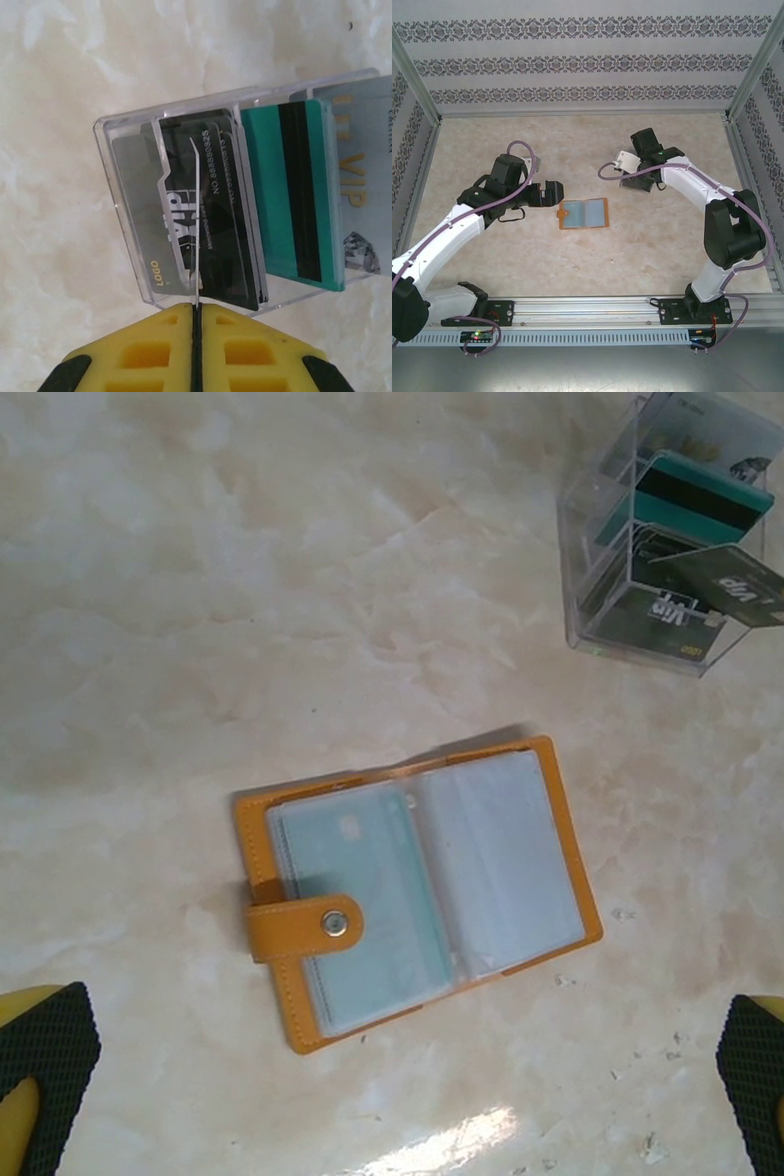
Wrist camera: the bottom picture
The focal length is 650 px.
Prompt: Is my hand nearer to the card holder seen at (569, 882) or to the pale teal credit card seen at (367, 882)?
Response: The pale teal credit card

